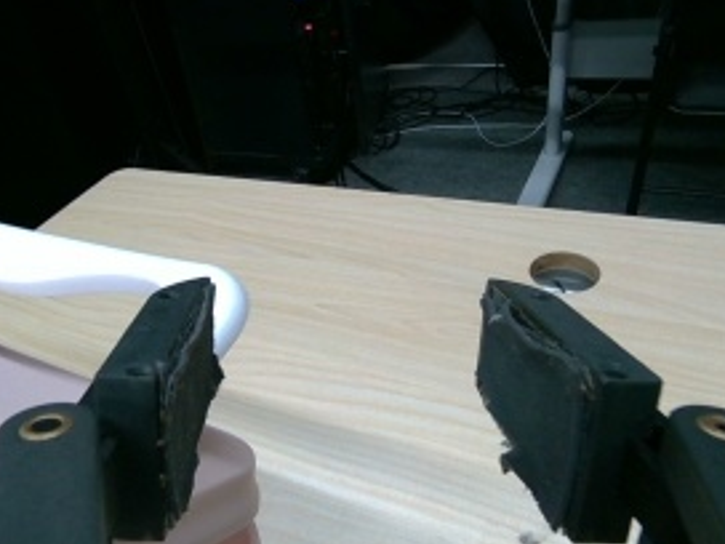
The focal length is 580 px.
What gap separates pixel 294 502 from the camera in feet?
1.083

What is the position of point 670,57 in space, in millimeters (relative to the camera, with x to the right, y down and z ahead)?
(553, -389, 1122)

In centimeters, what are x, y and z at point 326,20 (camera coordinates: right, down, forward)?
(-10.9, -73.2, 169.6)

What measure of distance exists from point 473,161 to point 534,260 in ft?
4.638

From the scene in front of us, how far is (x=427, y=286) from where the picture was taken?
18.24 inches

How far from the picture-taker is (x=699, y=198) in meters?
1.547

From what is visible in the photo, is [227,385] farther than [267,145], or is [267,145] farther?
[267,145]

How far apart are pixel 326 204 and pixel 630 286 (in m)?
0.280

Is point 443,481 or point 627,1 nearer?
point 443,481

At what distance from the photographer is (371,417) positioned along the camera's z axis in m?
0.372

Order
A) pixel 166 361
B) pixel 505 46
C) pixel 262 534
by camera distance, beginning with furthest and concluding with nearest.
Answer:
pixel 505 46 → pixel 262 534 → pixel 166 361

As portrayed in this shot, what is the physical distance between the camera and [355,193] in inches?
23.20

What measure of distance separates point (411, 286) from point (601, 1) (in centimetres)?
145.4

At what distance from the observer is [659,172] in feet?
5.441

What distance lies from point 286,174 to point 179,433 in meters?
1.771

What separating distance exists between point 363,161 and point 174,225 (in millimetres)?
1393

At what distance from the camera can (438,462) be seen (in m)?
0.342

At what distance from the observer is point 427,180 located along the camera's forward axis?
178.8 cm

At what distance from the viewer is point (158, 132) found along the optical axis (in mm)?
1621

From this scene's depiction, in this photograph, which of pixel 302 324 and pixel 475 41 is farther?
pixel 475 41

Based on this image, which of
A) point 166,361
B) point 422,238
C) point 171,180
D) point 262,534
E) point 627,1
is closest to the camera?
point 166,361

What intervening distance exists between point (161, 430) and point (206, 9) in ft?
5.489

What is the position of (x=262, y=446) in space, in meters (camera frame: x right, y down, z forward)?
(-0.064, 0.112, 0.363)
